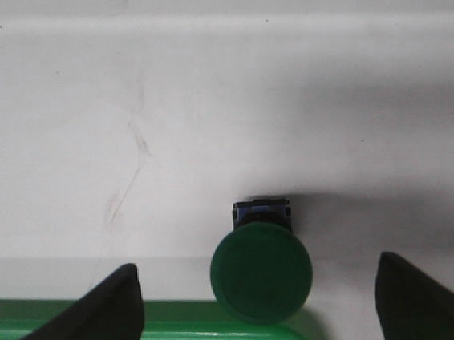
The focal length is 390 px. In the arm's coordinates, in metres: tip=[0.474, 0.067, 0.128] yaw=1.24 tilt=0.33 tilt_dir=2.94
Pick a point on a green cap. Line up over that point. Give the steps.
Green cap: pixel (261, 271)
Where the gripper would land: (267, 263)
Error right in the image ≈ -0.002 m
Error up in the image ≈ -0.003 m
Image right, in the arm's axes = (cos(yaw), sin(yaw)) = (cos(1.24), sin(1.24)) = (0.325, 0.946)
Image up, in the arm's axes = (-sin(yaw), cos(yaw)) = (-0.946, 0.325)
Move = error right × image right + error up × image up = -0.002 × (0.325, 0.946) + (-0.003) × (-0.946, 0.325) = (0.002, -0.003) m
Target = tip + move = (0.474, 0.067) + (0.002, -0.003) = (0.476, 0.064) m
Distance to move = √(0.002² + (-0.003)²) = 0.004 m
Already lined up (within 0.02 m)? 0.004 < 0.02, so yes
